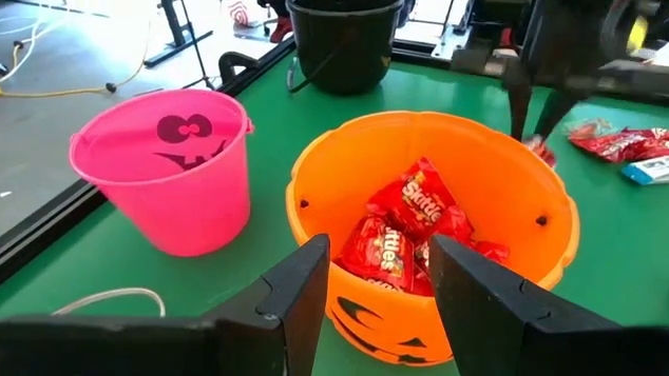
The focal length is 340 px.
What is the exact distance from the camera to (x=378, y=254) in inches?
11.43

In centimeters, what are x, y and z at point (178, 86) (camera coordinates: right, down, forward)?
(-109.9, -71.5, 242.1)

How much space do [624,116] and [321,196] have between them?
524mm

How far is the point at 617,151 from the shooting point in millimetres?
420

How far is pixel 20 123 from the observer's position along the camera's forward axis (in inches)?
83.49

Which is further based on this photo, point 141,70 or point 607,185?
point 141,70

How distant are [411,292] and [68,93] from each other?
2.950 meters

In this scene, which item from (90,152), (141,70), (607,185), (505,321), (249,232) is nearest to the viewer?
(505,321)

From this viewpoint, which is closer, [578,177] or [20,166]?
[578,177]

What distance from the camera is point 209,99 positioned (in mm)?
349

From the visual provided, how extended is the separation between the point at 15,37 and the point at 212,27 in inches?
69.31

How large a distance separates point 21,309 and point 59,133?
2.249 metres

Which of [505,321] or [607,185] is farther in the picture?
[607,185]

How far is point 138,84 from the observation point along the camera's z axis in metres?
2.456

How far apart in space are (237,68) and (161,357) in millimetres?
644

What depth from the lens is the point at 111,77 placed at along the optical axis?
2.541m

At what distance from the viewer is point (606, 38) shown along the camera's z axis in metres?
0.243

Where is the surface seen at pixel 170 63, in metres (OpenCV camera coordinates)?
(-1.288, -0.977, 2.689)

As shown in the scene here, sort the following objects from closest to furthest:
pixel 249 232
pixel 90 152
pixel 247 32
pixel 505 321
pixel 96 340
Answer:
pixel 96 340, pixel 505 321, pixel 90 152, pixel 249 232, pixel 247 32

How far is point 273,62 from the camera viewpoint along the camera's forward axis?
652mm

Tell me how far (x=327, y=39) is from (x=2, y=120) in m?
2.670

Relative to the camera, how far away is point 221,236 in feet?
1.108

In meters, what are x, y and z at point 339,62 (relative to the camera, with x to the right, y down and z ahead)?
(0.007, -0.185, 0.507)
